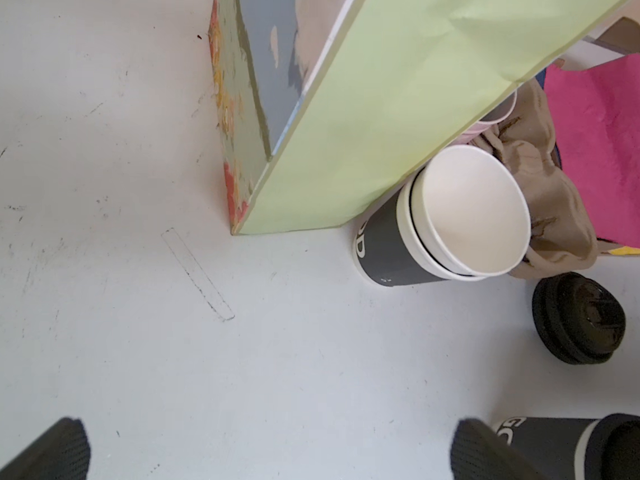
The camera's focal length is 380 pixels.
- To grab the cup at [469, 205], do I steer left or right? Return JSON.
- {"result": "right"}
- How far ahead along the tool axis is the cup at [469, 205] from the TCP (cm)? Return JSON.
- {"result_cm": 18.2}
